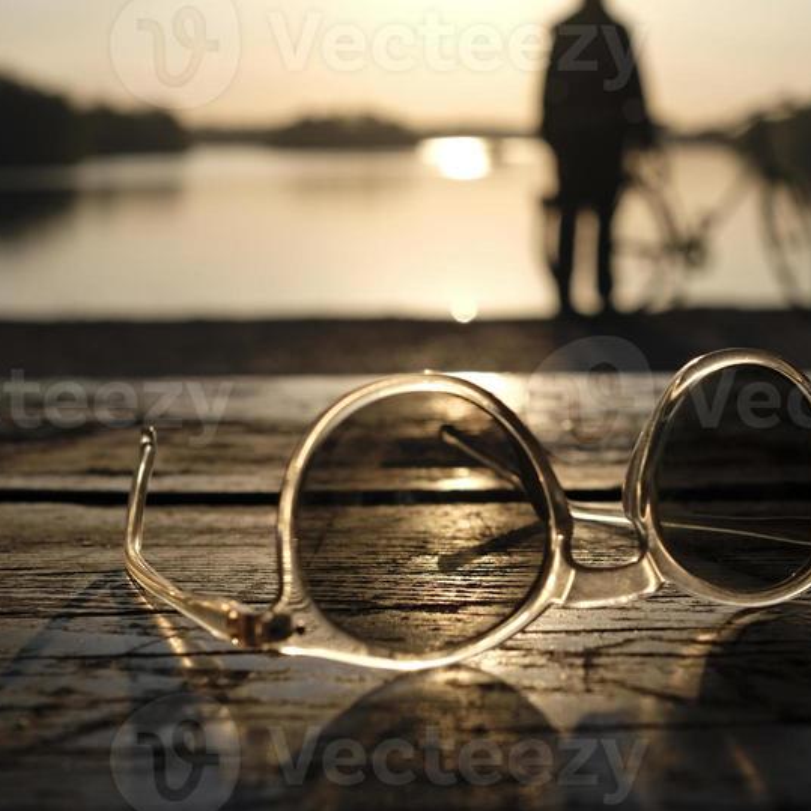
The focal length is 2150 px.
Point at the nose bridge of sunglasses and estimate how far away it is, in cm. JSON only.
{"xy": [614, 572], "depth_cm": 40.2}
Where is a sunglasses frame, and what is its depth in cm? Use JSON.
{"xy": [563, 519], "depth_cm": 39.4}
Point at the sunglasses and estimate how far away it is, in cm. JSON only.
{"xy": [498, 513], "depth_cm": 41.7}
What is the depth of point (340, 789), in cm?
32.7
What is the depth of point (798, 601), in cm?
41.4
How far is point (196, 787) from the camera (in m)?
0.328
